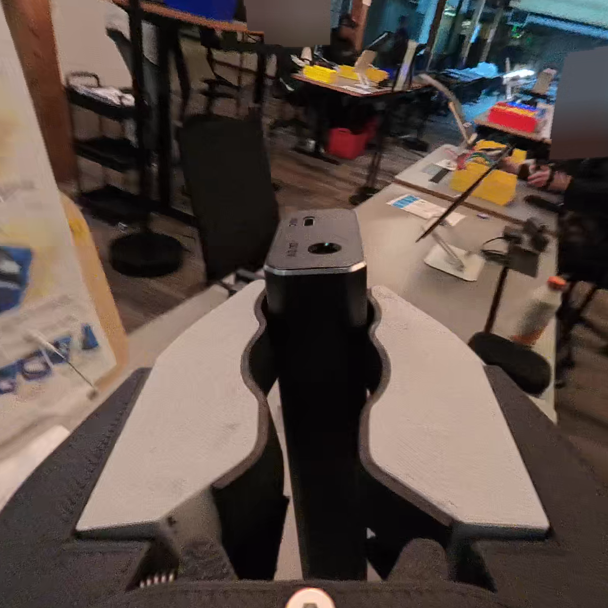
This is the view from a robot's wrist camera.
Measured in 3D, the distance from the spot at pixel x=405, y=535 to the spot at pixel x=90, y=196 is 2967 millimetres.
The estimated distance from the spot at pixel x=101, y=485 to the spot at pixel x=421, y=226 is 1656 millimetres.
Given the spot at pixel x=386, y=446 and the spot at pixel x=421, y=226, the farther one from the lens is the spot at pixel x=421, y=226.
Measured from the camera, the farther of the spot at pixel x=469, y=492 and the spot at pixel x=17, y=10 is the spot at pixel x=17, y=10.
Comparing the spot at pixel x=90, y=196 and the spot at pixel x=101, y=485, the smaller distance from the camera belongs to the spot at pixel x=101, y=485.
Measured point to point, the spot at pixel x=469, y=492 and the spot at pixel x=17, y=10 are 3248 millimetres apart.
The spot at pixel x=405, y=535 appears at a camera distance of 67 millimetres.
